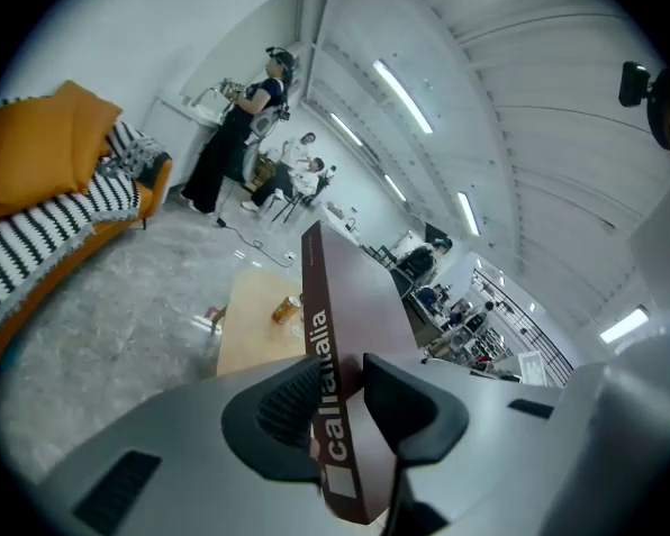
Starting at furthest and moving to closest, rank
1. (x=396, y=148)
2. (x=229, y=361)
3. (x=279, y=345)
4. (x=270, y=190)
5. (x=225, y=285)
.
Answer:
(x=396, y=148), (x=270, y=190), (x=225, y=285), (x=279, y=345), (x=229, y=361)

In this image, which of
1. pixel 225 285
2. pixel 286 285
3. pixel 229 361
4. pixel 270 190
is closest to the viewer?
pixel 229 361

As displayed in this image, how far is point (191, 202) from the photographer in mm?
1380

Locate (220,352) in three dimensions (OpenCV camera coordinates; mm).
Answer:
(-312, 227, 386)

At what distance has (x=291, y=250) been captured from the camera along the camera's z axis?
240.1cm

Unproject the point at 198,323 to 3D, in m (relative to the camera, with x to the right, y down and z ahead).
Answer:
(-0.778, 0.308, 0.796)

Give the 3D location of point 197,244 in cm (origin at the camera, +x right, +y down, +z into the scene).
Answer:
(-112.1, -19.6, 117.2)

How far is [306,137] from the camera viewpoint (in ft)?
9.098

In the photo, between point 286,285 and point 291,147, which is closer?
point 286,285

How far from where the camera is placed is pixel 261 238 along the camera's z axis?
2.000 m

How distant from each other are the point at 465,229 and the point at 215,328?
5.409 metres

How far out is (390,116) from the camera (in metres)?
2.494

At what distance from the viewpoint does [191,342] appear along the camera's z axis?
701mm

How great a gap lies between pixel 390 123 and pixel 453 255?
12.402 ft

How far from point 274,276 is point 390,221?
5978 mm

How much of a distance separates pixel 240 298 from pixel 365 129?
5356mm

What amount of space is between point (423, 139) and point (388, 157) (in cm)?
199.1

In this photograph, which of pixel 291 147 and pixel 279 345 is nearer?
pixel 279 345

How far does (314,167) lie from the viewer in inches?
106.21

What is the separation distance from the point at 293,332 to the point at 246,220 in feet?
6.398

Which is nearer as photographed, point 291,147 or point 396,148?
point 291,147

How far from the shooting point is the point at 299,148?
289.5 centimetres

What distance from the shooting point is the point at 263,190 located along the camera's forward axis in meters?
2.205
